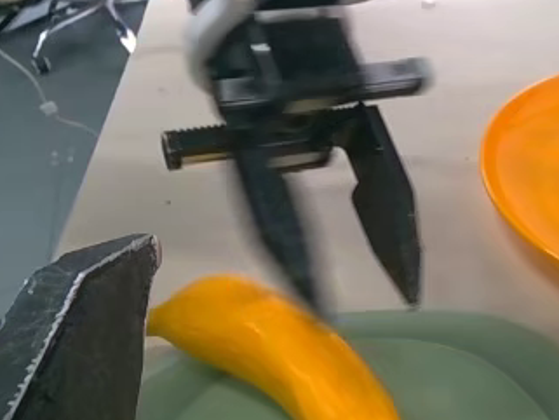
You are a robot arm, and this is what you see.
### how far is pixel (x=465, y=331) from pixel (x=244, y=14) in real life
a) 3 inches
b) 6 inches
b

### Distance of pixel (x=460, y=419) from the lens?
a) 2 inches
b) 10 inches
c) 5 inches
b

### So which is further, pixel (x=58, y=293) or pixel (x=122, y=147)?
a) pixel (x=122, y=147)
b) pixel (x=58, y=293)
a

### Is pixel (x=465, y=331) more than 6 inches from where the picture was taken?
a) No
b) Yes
b

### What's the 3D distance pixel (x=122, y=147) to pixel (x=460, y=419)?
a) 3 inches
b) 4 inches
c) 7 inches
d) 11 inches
d

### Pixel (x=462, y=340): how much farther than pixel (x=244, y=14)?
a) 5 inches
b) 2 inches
b

